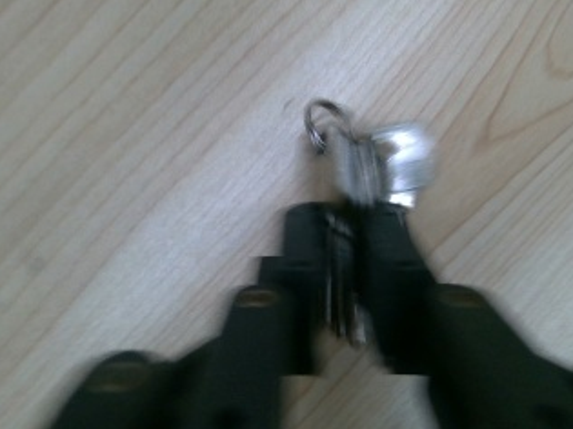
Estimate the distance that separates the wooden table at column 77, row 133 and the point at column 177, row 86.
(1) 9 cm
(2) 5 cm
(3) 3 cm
(3) 3 cm
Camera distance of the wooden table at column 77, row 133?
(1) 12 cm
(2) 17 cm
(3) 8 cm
(1) 12 cm
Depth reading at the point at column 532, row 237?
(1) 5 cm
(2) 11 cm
(2) 11 cm
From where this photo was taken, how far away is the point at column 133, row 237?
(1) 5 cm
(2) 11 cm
(2) 11 cm
